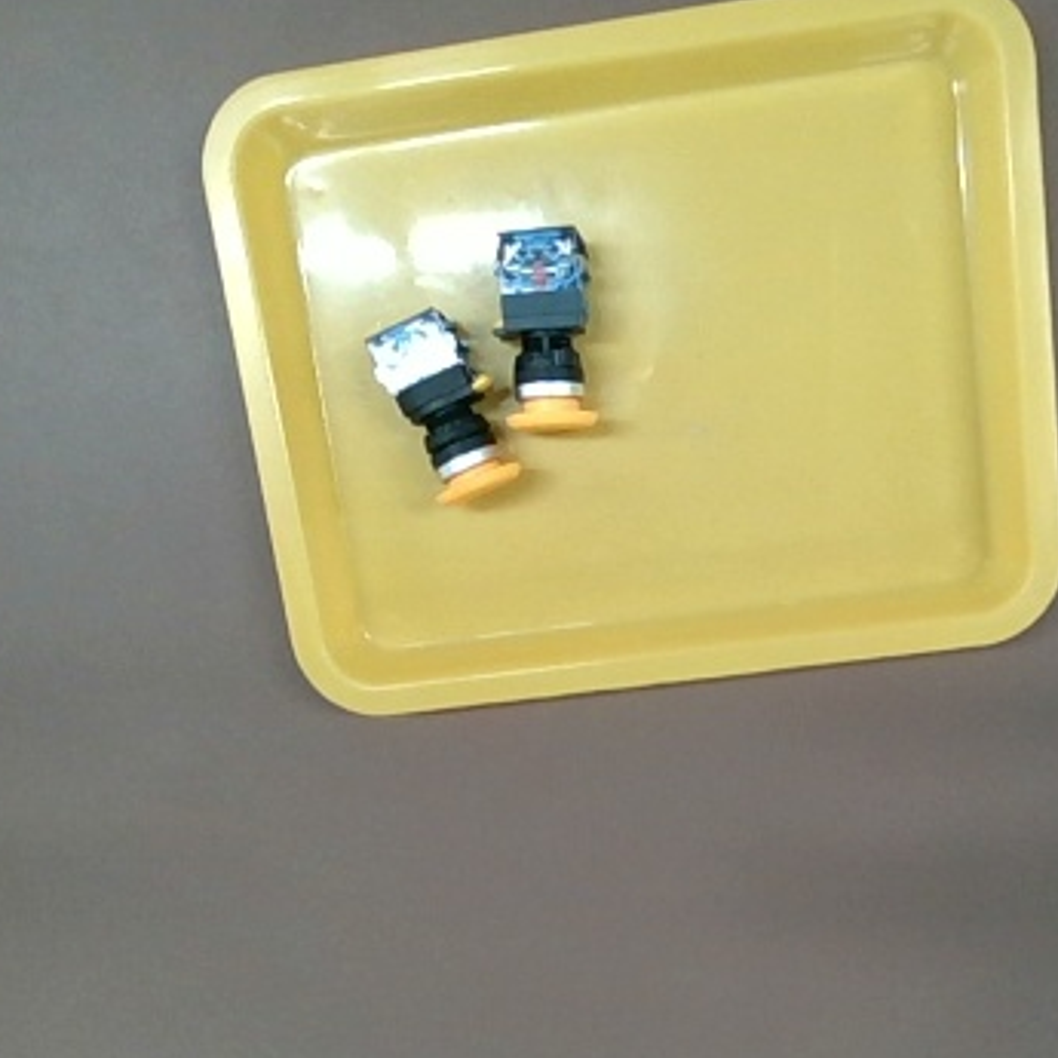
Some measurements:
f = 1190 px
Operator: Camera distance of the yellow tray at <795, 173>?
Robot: approx. 0.495 metres
